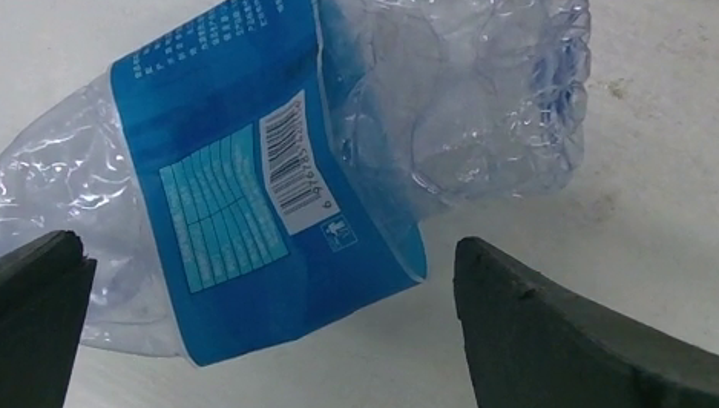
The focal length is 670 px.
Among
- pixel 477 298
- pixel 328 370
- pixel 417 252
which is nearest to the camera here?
pixel 477 298

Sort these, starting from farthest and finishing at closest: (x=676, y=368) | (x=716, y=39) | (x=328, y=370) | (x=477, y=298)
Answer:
(x=328, y=370) → (x=716, y=39) → (x=477, y=298) → (x=676, y=368)

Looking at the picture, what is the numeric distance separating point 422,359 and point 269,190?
0.264ft

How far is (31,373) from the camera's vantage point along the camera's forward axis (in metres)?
0.11

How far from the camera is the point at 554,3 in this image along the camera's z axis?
140 millimetres

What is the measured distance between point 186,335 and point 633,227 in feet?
0.41

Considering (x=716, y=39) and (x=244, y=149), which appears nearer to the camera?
(x=244, y=149)

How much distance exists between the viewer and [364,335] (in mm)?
203

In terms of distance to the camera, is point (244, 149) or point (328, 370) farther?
point (328, 370)

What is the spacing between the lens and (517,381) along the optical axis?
10.8 centimetres

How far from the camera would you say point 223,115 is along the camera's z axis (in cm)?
16.5

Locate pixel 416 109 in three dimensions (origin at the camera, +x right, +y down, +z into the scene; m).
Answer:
(0.012, -0.020, 0.144)

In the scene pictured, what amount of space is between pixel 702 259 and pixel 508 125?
0.09 m

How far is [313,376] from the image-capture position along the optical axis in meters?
0.21

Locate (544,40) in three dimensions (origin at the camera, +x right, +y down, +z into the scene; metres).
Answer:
(0.038, -0.034, 0.141)

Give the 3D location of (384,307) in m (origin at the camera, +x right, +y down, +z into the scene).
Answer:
(0.007, 0.030, 0.201)

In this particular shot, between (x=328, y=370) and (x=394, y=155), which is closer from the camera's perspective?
(x=394, y=155)

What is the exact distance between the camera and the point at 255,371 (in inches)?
8.16

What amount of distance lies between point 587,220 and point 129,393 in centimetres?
15.0

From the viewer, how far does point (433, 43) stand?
0.479ft

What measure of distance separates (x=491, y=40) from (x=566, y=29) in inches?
0.59

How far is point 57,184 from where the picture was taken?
18.7 centimetres
